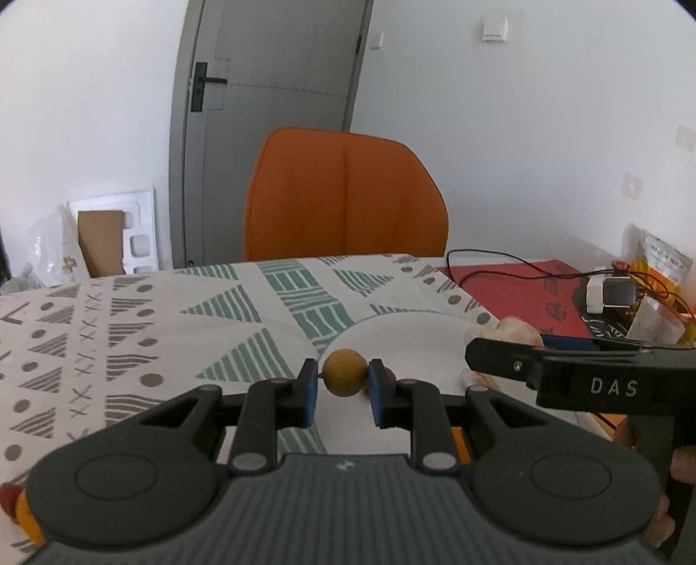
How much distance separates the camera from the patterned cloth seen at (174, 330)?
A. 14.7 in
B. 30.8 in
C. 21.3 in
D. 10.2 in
D
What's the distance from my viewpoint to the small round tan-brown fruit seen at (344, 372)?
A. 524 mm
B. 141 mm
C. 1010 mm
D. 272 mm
B
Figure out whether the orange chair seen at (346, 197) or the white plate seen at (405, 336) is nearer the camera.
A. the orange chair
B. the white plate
B
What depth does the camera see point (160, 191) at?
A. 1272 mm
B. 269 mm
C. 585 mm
A
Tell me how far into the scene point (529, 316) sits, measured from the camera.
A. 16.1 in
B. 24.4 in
A
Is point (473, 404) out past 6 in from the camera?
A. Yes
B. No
B
